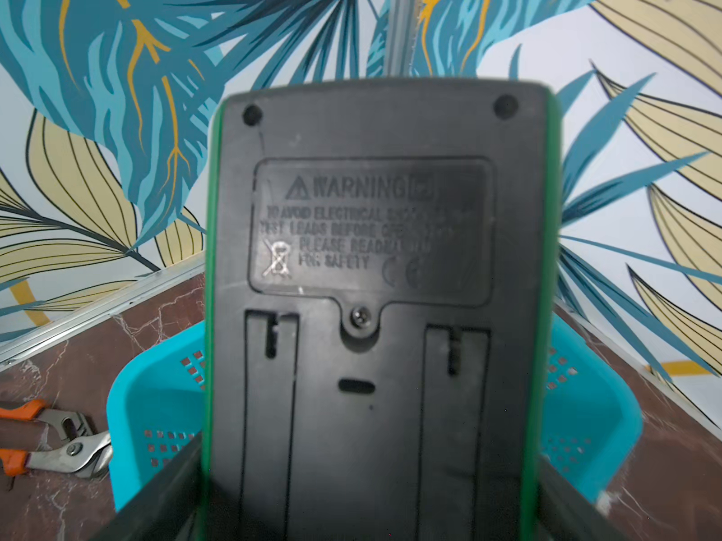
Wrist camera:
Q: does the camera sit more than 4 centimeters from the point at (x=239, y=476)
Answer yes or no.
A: yes
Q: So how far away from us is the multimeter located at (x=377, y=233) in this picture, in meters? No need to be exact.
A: Around 0.07 meters.
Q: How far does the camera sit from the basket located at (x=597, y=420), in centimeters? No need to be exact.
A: Roughly 26 centimeters from the viewpoint.
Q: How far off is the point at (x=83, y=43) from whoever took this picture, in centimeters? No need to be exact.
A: Looks like 27 centimeters.
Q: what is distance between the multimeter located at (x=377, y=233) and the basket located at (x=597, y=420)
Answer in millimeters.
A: About 296 millimeters, straight-line.
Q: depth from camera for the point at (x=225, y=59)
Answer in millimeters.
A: It's about 345 millimeters away.
